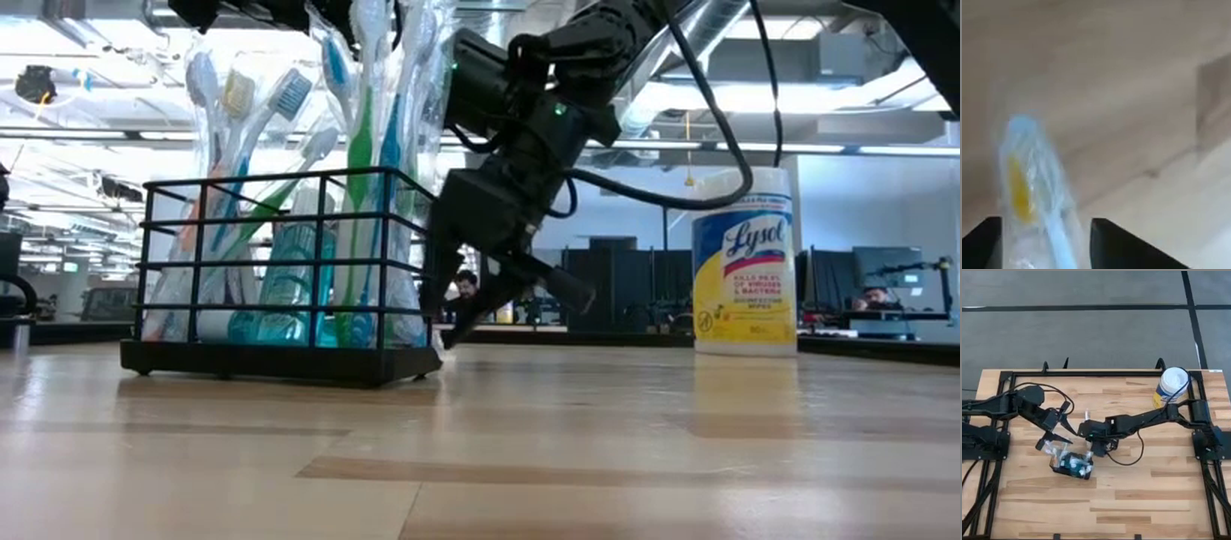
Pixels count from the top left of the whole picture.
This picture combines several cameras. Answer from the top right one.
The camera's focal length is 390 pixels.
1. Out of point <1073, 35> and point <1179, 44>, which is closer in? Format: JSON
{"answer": "point <1073, 35>"}
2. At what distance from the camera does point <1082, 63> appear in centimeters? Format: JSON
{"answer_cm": 12.3}
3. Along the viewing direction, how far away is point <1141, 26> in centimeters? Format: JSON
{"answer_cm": 13.6}
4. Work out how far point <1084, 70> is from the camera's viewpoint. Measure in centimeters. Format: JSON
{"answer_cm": 12.5}
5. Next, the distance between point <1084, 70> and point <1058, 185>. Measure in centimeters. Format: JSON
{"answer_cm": 3.7}
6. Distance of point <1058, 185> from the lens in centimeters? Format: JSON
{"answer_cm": 12.8}
